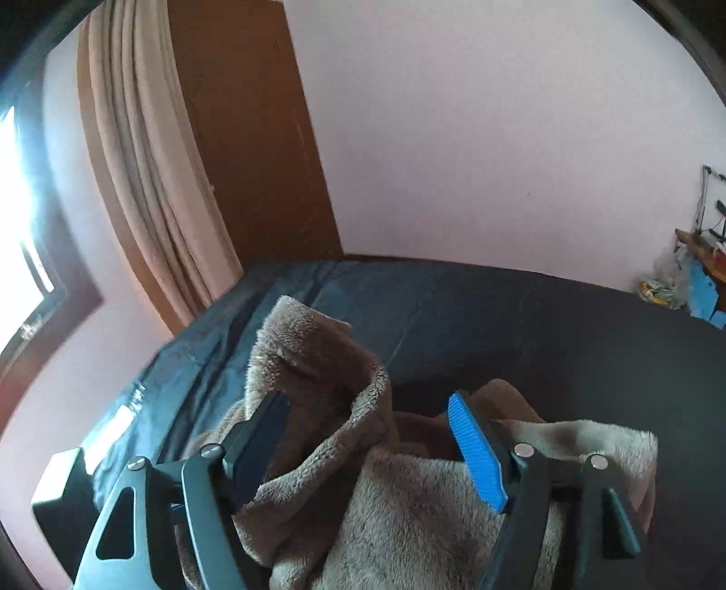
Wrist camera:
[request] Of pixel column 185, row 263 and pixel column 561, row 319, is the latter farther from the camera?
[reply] No
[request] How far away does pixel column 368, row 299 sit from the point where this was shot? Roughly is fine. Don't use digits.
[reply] Four hundred forty-four millimetres
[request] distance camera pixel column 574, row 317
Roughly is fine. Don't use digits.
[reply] Three hundred thirty-two millimetres
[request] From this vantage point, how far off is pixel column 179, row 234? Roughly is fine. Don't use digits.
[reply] Seven hundred nine millimetres
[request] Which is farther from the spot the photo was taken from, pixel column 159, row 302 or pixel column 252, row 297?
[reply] Pixel column 159, row 302
